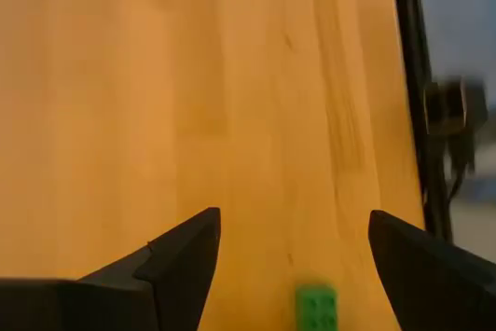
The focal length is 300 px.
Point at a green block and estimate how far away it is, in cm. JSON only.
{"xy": [317, 308], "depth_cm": 26.5}
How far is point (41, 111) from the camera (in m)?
0.249
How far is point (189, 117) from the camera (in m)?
0.278
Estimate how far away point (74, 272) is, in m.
0.240
